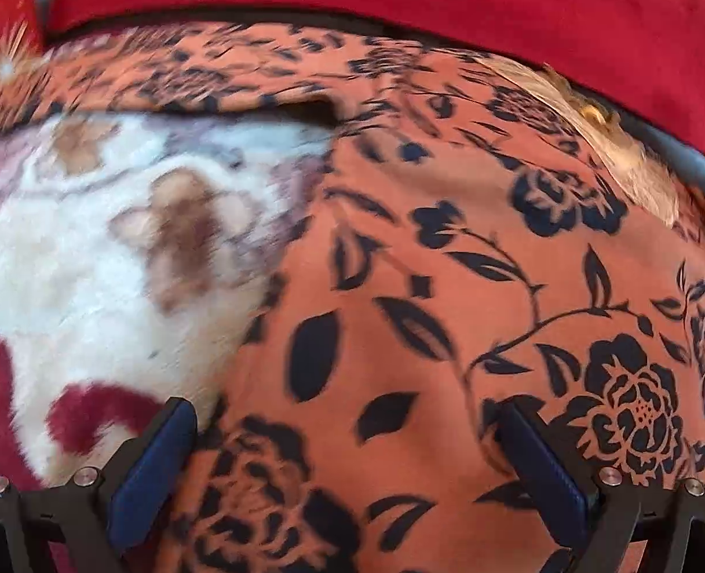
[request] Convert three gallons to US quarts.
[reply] Three US gallons equal 12 quarts.
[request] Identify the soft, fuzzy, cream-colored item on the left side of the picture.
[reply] It is a plush blanket with brown and dark red patterns.
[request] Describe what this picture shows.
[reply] A gripper's two fingers are over an orange fabric with black flowers, which lies on a plush cream blanket, with red material in the background.
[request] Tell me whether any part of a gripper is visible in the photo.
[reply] Yes, two gripper fingers are visible.
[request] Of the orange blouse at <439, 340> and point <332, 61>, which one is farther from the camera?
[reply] Point <332, 61>
